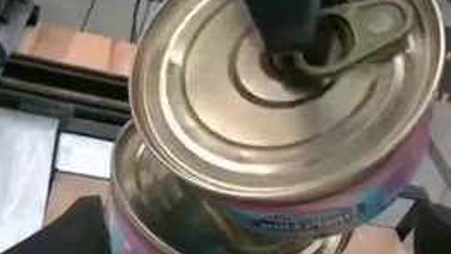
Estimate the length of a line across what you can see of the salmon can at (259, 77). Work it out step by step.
True span ≈ 7.7 cm
Endpoints: (136, 55), (428, 109)
Span in the image = √((428 − 136)² + (109 − 55)²) = 297 px
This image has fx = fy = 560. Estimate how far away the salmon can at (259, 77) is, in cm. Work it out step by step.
Depth = focal length × true span / span in the image = 560 × 7.7 / 297 = 14.5 cm
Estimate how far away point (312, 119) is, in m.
0.137
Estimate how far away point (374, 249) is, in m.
0.308
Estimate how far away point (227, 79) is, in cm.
14.7
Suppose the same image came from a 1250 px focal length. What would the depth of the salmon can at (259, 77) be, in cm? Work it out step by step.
Depth = focal length × true span / span in the image = 1250 × 7.7 / 297 = 32.4 cm
